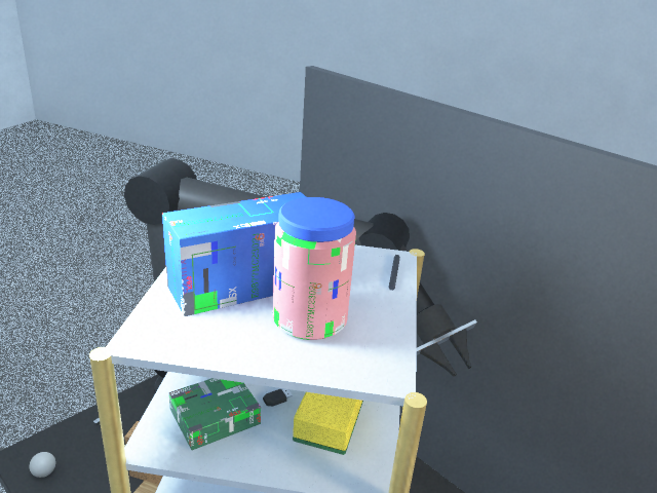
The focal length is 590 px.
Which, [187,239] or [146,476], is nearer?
[187,239]

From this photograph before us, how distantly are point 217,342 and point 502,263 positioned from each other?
58.0cm

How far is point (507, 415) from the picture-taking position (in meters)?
1.10

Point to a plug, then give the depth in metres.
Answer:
(276, 396), 0.739 metres

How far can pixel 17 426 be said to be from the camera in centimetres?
192.8

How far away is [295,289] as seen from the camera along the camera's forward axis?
58.4cm

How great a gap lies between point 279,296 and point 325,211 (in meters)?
0.10

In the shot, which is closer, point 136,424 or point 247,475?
point 247,475

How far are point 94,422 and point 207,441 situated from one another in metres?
0.52

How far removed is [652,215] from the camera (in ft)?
2.66

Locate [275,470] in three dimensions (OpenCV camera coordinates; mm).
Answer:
(-58, 247, 651)

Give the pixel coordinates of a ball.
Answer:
(42, 464)

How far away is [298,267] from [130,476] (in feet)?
2.10

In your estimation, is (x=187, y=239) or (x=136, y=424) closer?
(x=187, y=239)

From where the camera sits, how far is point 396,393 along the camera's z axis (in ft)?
1.82

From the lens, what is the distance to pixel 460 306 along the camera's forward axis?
110.1 centimetres

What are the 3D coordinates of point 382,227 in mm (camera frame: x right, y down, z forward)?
(92, -32, 1013)

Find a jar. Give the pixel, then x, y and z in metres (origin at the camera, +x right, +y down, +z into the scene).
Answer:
[313,267], at (-0.014, 0.020, 0.568)

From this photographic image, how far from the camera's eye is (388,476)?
655 millimetres

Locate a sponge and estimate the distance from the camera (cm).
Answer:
[325,421], 66.8 cm

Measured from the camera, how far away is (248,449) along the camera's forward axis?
2.214 feet
